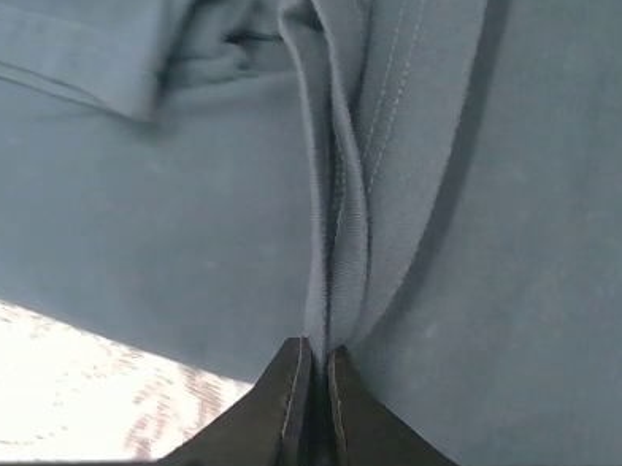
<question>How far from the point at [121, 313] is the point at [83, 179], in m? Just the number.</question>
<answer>0.052</answer>
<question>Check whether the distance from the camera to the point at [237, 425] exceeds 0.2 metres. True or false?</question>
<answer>false</answer>
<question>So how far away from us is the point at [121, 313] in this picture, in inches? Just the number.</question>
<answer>9.0</answer>
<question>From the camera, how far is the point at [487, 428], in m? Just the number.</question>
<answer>0.184</answer>
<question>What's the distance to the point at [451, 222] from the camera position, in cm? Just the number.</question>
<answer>18.5</answer>
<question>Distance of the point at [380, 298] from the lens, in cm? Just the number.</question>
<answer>15.6</answer>
